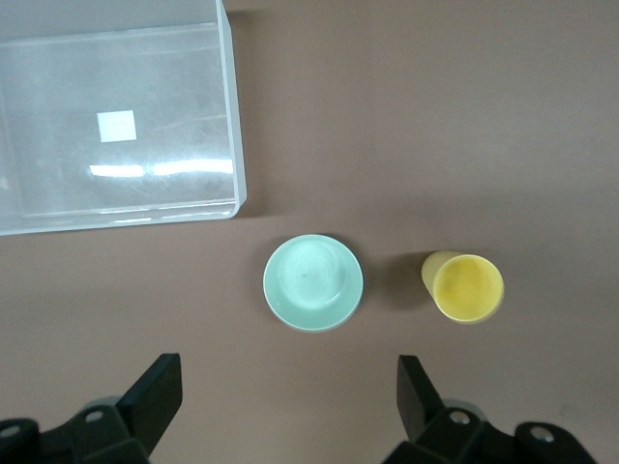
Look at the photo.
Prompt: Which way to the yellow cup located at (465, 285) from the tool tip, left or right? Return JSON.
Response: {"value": "right"}

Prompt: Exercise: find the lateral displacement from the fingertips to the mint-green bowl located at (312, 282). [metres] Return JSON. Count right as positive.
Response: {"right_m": 0.010}

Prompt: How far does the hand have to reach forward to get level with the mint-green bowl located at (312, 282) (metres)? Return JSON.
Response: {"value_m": 0.326}

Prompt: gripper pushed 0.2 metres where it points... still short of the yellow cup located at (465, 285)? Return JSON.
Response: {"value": true}

